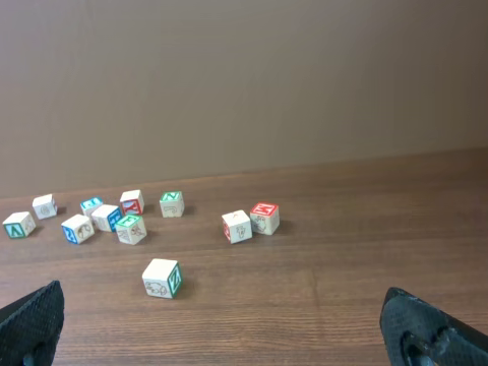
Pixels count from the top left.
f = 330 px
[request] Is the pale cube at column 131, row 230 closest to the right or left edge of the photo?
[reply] left
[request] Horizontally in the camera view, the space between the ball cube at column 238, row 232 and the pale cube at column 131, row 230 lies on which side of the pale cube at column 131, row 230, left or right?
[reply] right
